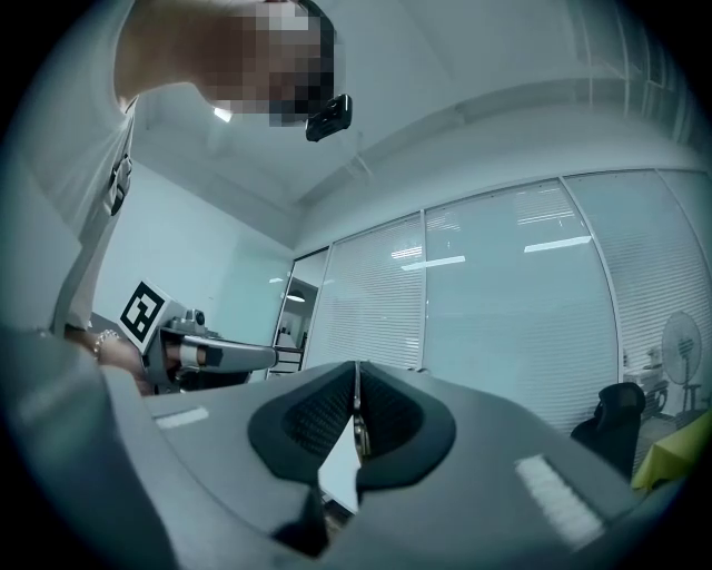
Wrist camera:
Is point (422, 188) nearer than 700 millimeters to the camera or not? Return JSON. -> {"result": false}
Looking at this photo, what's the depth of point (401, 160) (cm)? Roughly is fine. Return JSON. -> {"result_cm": 171}
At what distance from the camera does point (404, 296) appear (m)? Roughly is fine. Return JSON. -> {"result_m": 1.13}
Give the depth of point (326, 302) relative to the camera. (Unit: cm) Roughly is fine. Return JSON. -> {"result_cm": 165}
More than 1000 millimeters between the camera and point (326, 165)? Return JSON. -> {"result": true}
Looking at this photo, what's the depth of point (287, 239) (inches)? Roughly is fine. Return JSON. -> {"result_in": 101}
